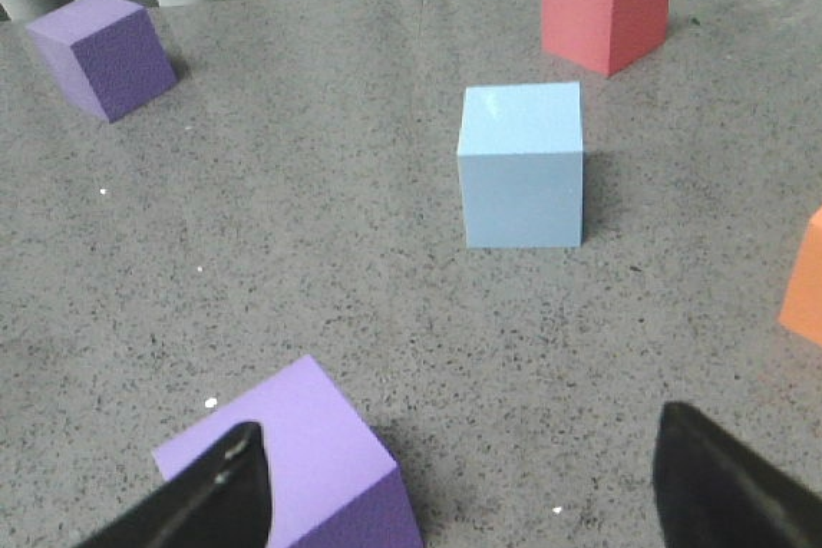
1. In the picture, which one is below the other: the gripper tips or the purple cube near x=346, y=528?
The purple cube near x=346, y=528.
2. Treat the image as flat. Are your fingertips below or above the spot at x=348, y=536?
Above.
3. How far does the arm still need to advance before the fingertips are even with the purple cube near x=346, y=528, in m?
Around 0.083 metres.
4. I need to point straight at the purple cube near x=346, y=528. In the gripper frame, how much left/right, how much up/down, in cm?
3.8 centimetres to the left, 8.4 centimetres down.
